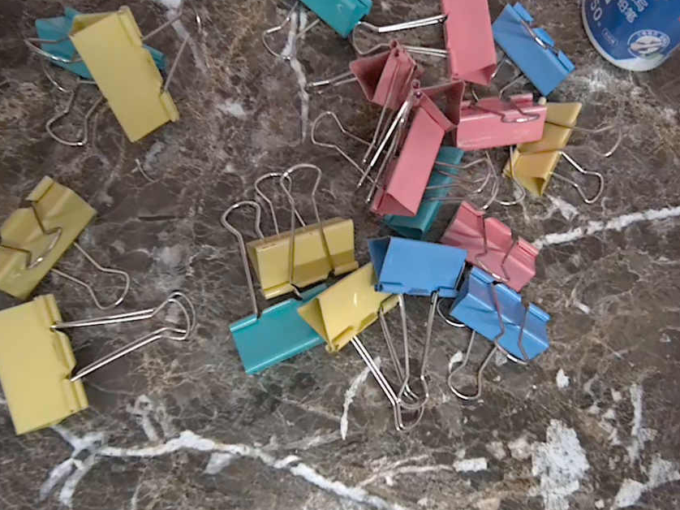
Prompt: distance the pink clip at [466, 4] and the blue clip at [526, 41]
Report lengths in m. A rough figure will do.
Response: 0.04

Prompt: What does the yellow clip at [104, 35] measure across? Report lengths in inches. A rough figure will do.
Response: 1

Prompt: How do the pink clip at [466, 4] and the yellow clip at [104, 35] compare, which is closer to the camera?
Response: yellow clip

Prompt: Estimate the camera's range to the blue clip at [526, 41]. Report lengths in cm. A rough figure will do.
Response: 32

